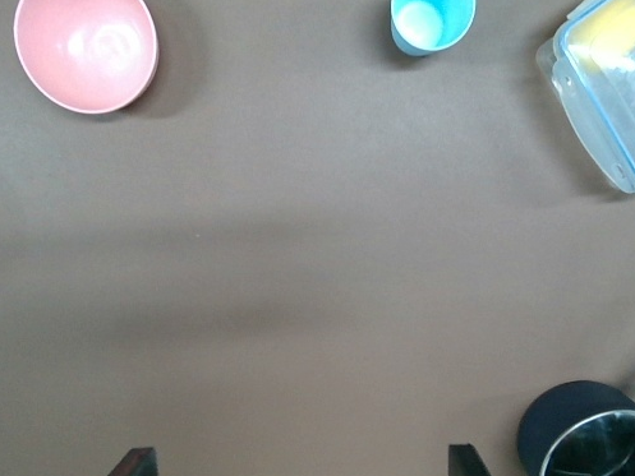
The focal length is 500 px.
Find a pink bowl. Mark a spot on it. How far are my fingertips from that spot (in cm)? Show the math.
Where the fingertips would meet: at (305, 452), depth ≈ 16.4 cm
Pink bowl: at (86, 41), depth ≈ 52.1 cm
Ahead = object depth − fingertip depth = 52.1 − 16.4 = 35.7 cm
Right of the fingertips ≈ -25.7 cm
Down from the fingertips ≈ -30.6 cm
Distance = √(ahead² + right² + down²) = √(35.7² + (-25.7)² + (-30.6)²) = 53.6 cm
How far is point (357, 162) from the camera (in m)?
0.559
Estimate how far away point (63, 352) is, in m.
0.602
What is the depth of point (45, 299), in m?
0.588
